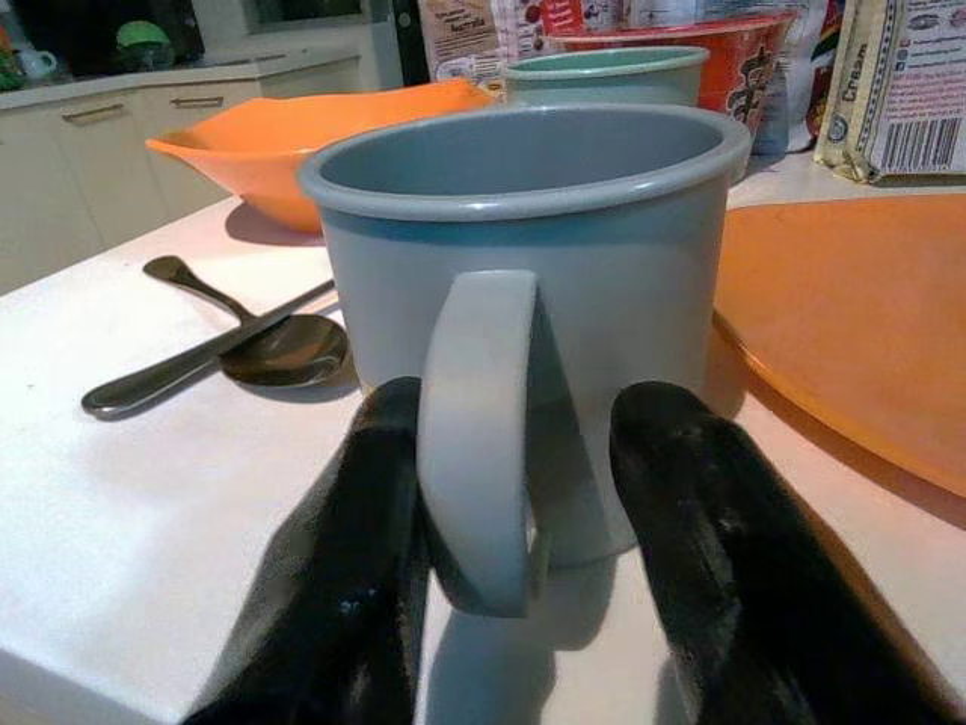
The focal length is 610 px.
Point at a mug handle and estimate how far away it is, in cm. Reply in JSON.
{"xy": [471, 446], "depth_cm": 7.0}
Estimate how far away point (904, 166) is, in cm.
30.4
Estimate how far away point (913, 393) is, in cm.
15.1
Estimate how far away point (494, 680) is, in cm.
11.0
